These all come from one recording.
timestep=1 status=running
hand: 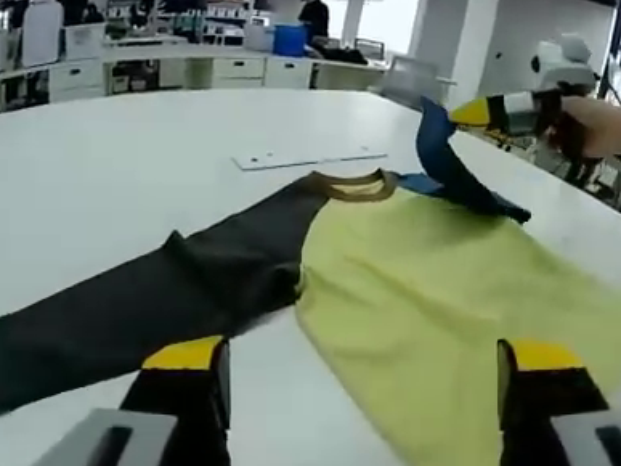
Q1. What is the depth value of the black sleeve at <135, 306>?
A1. 0.243 metres

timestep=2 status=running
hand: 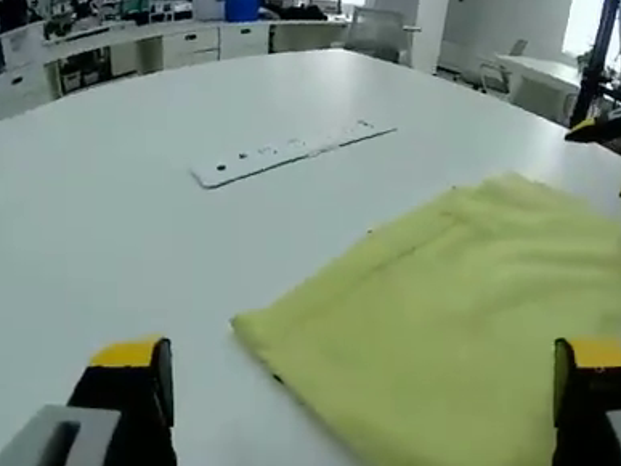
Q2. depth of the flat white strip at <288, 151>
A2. 0.390 metres

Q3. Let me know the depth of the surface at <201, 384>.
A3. 0.172 metres

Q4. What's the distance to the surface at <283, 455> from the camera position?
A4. 0.143 metres

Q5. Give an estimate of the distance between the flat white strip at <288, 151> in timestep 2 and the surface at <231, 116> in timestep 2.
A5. 0.152 metres

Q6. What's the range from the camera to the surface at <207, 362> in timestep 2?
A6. 0.184 metres

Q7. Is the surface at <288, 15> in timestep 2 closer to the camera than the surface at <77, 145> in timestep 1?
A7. no

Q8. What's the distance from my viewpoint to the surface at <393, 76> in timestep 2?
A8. 0.755 metres

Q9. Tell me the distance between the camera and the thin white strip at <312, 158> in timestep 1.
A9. 0.555 metres

